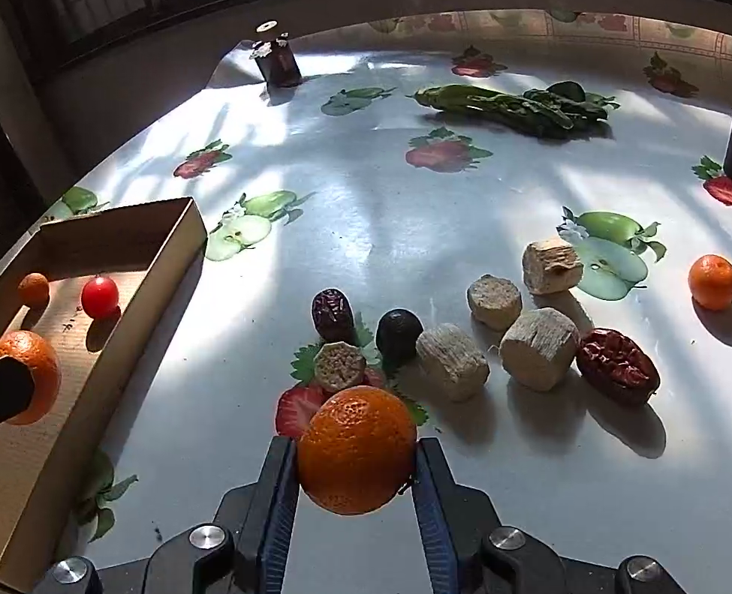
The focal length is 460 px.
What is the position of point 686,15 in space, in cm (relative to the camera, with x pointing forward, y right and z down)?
(82.2, 84.4, -75.9)

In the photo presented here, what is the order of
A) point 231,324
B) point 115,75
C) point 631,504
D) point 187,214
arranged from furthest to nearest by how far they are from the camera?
point 115,75 > point 187,214 > point 231,324 > point 631,504

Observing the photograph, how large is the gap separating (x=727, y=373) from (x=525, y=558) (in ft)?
0.671

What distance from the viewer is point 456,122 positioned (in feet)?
1.419

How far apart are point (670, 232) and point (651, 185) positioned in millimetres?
62

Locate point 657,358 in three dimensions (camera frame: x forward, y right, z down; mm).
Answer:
(206, 153, 29)

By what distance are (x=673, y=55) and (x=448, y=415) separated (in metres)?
0.592

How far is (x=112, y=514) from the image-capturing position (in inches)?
7.59

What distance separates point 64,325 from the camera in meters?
0.308

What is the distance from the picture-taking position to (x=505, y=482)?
179 millimetres

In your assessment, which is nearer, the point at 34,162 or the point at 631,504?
the point at 631,504

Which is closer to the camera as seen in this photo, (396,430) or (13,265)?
(396,430)

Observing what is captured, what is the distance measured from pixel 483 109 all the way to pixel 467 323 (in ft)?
0.908

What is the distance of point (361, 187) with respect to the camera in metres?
0.366

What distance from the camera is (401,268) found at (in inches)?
11.27

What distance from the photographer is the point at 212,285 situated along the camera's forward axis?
0.311 m

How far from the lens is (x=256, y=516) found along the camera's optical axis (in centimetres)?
8.3

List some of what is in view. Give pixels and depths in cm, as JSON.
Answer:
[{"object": "dark fruit", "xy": [399, 331], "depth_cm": 22.3}, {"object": "box", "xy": [133, 240], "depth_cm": 36.7}, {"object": "loose small orange", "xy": [712, 280], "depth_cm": 20.8}]
